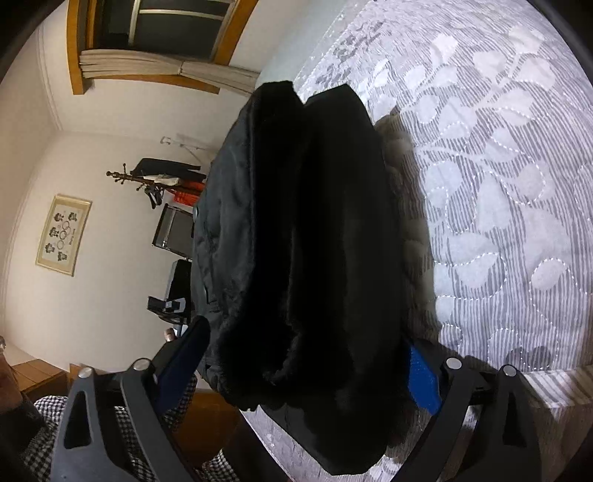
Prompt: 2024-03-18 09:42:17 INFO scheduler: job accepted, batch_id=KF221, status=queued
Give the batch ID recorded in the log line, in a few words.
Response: KF221

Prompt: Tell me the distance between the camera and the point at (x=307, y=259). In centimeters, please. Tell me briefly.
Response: 9.3 cm, roughly.

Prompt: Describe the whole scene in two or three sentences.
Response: A folded black padded garment lies on a pale bedspread with a leaf pattern, with dark gripper fingers at the bottom of the view. The room appears tilted, with white walls, a framed picture, a coat rack and a wood-framed window in the background. Part of a black-and-white checked fabric shows at the lower left.

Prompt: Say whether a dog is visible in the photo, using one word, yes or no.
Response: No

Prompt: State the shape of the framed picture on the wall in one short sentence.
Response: The framed picture is rectangular.

